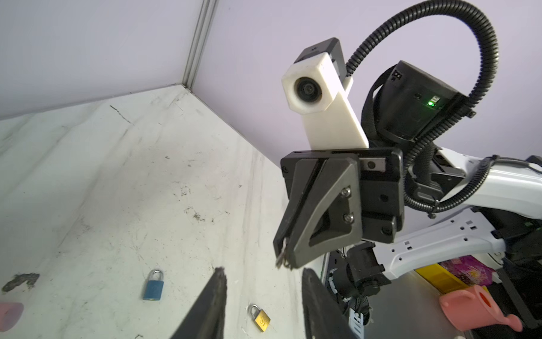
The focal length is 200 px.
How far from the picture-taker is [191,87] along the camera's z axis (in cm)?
79.1

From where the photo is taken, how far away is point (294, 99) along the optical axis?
0.506 feet

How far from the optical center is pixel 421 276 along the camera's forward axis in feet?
2.516

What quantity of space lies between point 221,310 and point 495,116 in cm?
77.8

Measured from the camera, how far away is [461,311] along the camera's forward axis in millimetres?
669

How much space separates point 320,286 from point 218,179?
0.501 meters

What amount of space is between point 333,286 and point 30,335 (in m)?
0.532

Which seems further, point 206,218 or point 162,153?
point 162,153

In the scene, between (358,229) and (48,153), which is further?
(48,153)

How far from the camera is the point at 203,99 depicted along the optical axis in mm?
795

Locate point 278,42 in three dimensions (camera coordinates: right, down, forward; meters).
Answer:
(0.021, -0.368, 0.619)

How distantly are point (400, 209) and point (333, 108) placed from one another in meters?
0.090

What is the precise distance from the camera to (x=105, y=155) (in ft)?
1.402

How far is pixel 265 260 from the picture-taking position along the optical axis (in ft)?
1.555

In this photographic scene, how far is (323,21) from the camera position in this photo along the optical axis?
0.560 m

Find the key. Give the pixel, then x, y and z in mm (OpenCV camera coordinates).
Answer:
[280,262], at (6, 55, 129)

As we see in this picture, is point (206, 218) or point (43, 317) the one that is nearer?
point (43, 317)

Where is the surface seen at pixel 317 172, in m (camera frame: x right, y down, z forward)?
(0.038, 0.002, 0.166)
